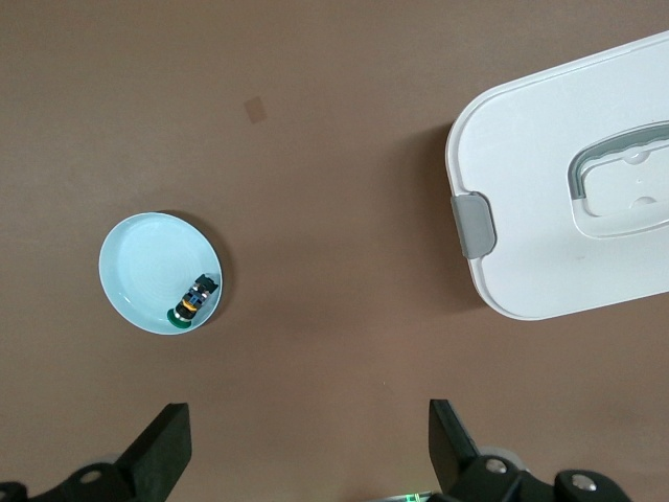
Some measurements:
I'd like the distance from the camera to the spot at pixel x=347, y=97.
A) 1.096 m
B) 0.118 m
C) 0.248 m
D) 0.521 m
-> D
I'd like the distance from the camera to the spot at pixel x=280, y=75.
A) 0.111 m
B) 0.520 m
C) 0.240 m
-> B
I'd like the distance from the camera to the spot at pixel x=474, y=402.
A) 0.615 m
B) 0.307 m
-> A
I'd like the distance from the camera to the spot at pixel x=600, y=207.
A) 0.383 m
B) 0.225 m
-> A
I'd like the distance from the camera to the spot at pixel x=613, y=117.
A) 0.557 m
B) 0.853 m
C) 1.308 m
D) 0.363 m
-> D
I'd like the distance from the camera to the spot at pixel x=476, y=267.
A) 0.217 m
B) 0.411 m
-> B
